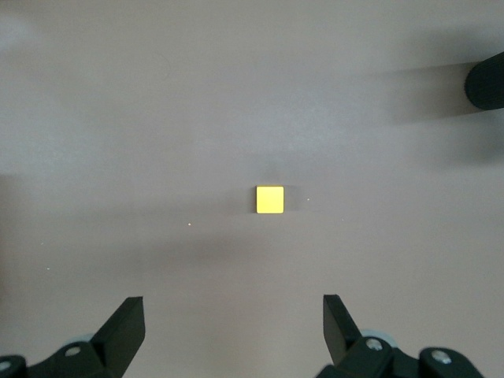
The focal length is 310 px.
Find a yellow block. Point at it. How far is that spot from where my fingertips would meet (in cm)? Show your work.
Where the fingertips would meet: pixel (233, 301), depth ≈ 16.4 cm
Yellow block: pixel (270, 196), depth ≈ 58.2 cm
Forward = object depth - fingertip depth = 58.2 - 16.4 = 41.8 cm
Right of the fingertips ≈ 4.2 cm
Down from the fingertips ≈ -4.8 cm
Straight-line distance = √(forward² + right² + down²) = √(41.8² + 4.2² + (-4.8)²) = 42.3 cm
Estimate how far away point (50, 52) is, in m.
0.589
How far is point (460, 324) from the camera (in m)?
0.638
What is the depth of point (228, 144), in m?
0.605
